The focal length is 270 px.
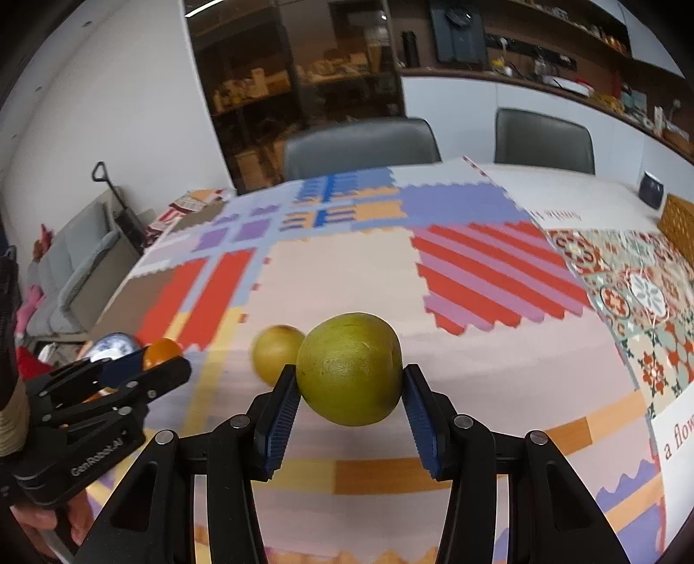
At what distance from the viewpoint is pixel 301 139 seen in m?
0.549

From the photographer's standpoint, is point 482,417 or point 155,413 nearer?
point 482,417

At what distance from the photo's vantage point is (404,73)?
0.707m

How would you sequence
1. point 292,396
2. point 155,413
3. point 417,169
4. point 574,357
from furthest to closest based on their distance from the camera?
point 417,169 > point 155,413 > point 574,357 > point 292,396

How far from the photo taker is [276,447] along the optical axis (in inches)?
2.80

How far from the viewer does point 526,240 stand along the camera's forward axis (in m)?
0.287

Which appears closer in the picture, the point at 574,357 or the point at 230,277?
the point at 574,357

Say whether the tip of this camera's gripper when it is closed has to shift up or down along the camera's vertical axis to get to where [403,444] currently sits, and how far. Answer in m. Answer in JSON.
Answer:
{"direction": "down", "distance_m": 0.061}

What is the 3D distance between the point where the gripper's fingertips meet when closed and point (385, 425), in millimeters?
69

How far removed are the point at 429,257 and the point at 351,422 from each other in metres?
0.228

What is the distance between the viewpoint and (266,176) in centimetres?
120.3

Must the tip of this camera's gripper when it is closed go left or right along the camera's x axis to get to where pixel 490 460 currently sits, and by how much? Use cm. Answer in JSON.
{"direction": "right", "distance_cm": 3.5}

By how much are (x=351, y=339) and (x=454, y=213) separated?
32.6 cm

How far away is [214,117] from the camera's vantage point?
89.3cm

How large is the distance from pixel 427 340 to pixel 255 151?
1.287 metres

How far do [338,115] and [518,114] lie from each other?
0.820 m

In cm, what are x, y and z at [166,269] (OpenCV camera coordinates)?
(-32.8, -5.3, 39.1)

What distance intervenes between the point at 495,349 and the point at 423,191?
0.316 meters

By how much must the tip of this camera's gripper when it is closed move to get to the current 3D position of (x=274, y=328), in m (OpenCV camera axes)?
(-0.057, -0.015, 0.059)

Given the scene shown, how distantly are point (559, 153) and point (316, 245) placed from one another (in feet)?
2.569

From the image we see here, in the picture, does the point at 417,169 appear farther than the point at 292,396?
Yes

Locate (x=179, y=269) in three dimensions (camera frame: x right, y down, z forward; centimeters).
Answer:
(-28.8, -5.0, 37.9)

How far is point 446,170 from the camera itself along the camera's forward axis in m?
0.486

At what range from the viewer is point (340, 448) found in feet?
0.535

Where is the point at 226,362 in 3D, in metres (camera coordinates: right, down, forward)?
(-0.119, 0.060, 0.230)

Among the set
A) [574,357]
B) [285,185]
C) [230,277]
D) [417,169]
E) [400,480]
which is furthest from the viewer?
[285,185]

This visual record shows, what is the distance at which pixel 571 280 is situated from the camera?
8.96 inches
